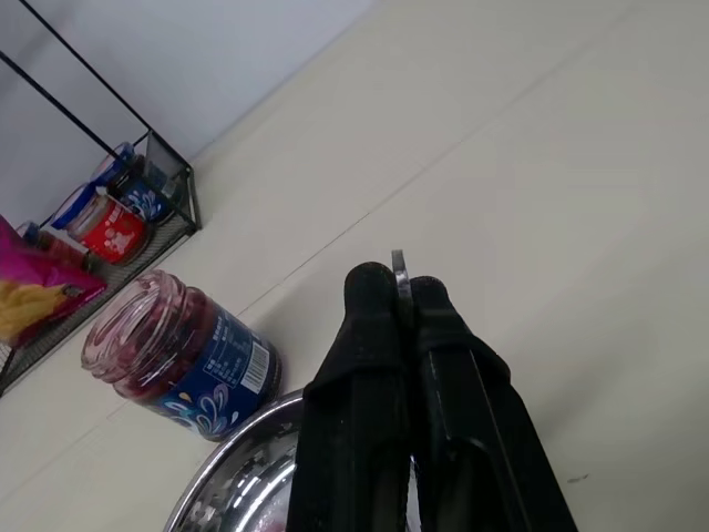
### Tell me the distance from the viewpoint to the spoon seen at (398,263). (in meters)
0.102

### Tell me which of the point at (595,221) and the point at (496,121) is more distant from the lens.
point at (496,121)

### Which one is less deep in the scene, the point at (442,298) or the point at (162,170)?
point at (442,298)

